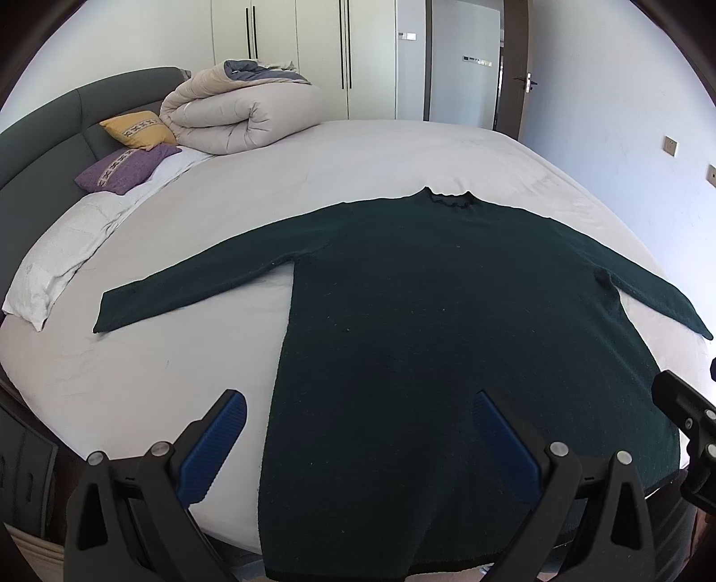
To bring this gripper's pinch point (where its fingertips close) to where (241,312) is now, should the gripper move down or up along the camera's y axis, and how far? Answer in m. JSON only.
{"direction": "up", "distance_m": 0.032}

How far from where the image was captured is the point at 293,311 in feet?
0.990

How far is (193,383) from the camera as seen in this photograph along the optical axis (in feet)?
0.786

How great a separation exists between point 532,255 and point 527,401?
256 millimetres

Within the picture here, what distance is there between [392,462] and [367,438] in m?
0.027

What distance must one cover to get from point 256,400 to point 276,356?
0.167 feet

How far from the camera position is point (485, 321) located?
0.278 meters

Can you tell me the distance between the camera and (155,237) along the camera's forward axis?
47.8 cm

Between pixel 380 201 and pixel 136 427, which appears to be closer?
pixel 136 427

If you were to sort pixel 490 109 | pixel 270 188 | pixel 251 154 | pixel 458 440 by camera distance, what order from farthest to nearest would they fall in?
1. pixel 490 109
2. pixel 251 154
3. pixel 270 188
4. pixel 458 440

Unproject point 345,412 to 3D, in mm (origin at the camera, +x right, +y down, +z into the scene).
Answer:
(-11, 84, 215)

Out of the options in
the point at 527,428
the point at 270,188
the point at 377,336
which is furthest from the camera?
the point at 270,188

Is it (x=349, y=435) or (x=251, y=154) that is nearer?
(x=349, y=435)

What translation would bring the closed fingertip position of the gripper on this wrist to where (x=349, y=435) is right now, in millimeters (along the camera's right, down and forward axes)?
(-7, 63, 70)

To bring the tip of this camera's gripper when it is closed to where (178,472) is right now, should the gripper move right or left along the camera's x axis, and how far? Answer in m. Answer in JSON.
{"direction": "left", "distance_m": 0.051}

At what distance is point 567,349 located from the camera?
0.806ft

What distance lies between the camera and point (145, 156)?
74.7 cm

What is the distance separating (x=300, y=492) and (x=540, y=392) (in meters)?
0.231

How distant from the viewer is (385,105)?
182.4 centimetres

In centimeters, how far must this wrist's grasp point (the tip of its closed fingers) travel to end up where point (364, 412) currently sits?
9.8

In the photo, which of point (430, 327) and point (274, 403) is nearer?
point (274, 403)

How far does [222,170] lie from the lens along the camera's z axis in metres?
0.759

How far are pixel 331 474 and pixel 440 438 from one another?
89 millimetres

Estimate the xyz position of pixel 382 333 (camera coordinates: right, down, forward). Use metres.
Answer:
(0.024, 0.023, 0.273)

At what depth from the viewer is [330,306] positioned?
0.990ft

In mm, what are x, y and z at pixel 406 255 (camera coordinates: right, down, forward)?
(63, -72, 358)
